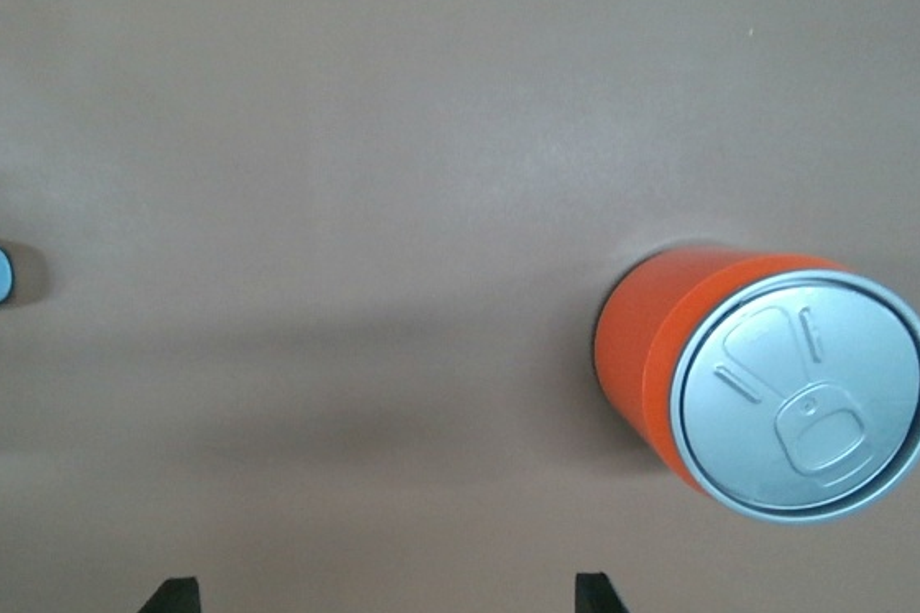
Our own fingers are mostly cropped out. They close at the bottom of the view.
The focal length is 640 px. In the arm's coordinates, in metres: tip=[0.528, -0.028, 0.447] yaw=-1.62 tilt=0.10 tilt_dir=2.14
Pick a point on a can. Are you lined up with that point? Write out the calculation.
Can: pixel (764, 390)
Going straight down, the gripper lands at: (454, 332)
Gap right in the picture ≈ 0.207 m
Gap up in the picture ≈ -0.010 m
Picture right, in the arm's axes = (cos(yaw), sin(yaw)) = (cos(-1.62), sin(-1.62)) = (-0.049, -0.999)
Picture up, in the arm's axes = (-sin(yaw), cos(yaw)) = (0.999, -0.049)
Move = gap right * picture right + gap up * picture up = 0.207 * (-0.049, -0.999) + (-0.010) * (0.999, -0.049) = (-0.020, -0.206) m
Target = tip + move = (0.528, -0.028) + (-0.020, -0.206) = (0.508, -0.234) m
Length of the move = sqrt((-0.020)^2 + (-0.206)^2) = 0.207 m
Lined up (within 0.02 m)? 0.207 >= 0.02, so no
